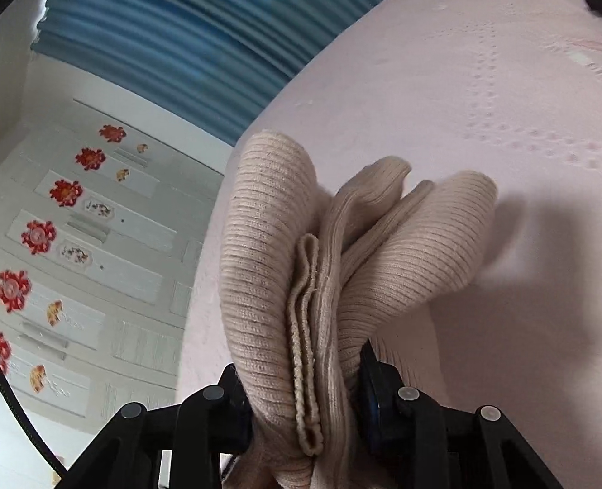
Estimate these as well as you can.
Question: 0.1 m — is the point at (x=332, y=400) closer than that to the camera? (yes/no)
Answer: Yes

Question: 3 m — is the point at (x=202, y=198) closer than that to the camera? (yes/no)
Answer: Yes

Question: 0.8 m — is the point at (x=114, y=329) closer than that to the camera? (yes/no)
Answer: No

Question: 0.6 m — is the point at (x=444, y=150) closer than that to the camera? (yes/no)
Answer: Yes

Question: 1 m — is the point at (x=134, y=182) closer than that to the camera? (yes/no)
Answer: No

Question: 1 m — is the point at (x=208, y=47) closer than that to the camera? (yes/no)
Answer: No

